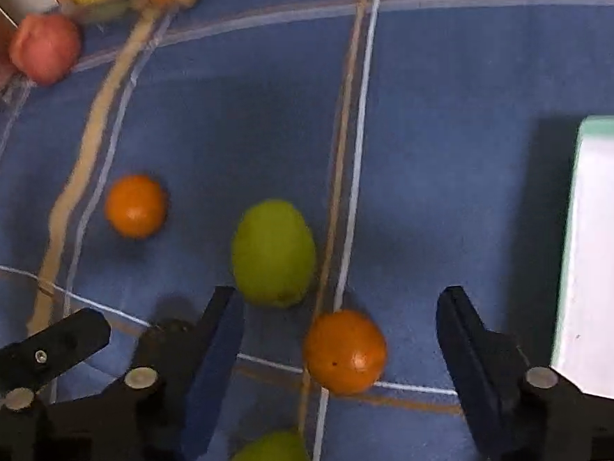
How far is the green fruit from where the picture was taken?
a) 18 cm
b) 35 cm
a) 18 cm

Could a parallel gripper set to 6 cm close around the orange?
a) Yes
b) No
a) Yes

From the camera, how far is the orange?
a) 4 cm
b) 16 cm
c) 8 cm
b) 16 cm

